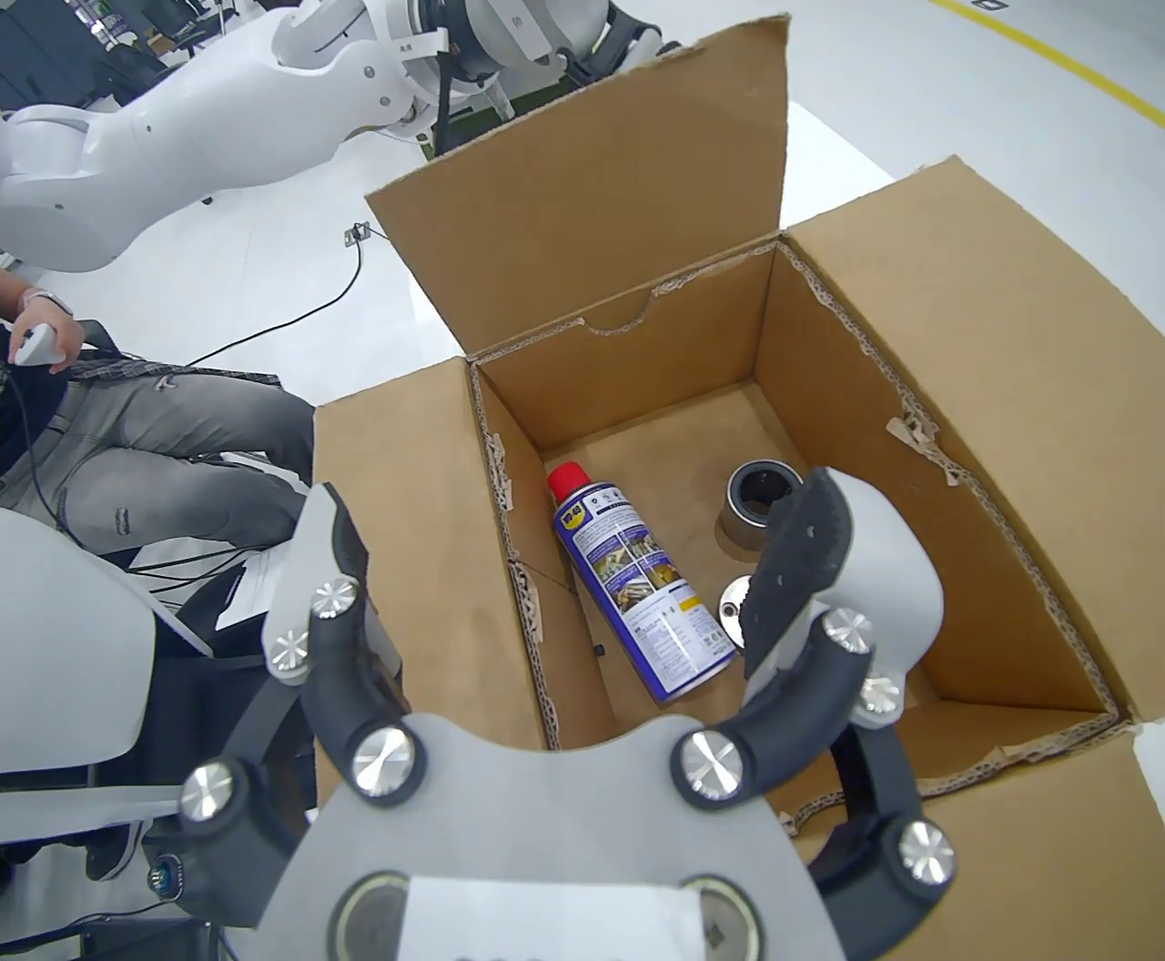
Question: Width across the can, please.
Answer: around 64 mm

Question: How much does the can measure along its longest side?
Answer: around 197 mm

Question: What's farther from the viewpoint: the can or the box?
Answer: the can

